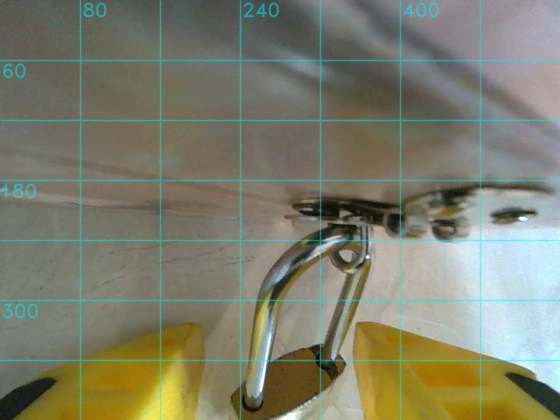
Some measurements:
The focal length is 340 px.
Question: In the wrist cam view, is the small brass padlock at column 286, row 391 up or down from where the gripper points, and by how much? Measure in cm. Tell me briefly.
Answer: That's 0.5 cm down, gripper frame.

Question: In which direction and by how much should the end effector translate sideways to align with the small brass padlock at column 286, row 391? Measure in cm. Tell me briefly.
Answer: Just about 0.2 cm to the right.

